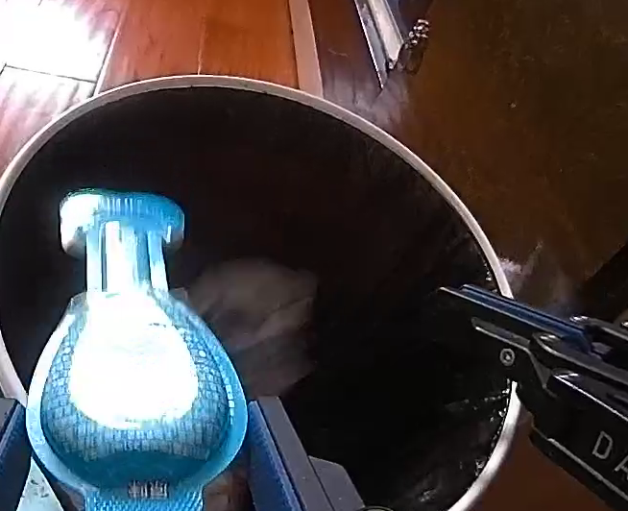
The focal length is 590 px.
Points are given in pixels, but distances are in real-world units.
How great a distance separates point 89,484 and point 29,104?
886mm

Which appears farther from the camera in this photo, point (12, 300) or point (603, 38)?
point (603, 38)

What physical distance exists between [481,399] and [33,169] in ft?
0.612

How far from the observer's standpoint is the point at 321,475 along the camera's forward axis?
0.094 m

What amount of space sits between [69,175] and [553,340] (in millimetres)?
177

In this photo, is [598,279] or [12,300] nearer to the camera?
[12,300]

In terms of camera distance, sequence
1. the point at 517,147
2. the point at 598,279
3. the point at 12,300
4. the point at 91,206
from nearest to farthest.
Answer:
the point at 91,206
the point at 12,300
the point at 598,279
the point at 517,147

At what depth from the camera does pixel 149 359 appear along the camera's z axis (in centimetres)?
11.3

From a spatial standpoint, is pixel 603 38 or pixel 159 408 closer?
pixel 159 408

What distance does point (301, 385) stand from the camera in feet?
1.021

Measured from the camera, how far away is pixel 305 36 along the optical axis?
1081mm

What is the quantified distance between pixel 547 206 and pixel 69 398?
312 mm

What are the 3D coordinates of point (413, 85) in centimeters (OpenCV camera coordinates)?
(10.0, -15.7, 54.5)

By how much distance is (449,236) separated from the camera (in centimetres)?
26.0

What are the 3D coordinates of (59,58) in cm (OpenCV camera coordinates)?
(-42.7, -35.1, 92.5)

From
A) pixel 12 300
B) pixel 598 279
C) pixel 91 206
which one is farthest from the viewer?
pixel 598 279

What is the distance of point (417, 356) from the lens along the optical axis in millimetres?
266

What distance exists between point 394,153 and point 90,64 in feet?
2.764

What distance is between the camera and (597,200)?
30.2 centimetres

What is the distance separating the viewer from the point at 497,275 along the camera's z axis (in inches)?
9.47

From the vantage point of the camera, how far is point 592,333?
181 mm

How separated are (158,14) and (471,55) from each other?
0.859 metres

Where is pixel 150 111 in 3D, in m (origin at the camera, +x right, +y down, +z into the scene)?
(-0.066, -0.060, 0.235)
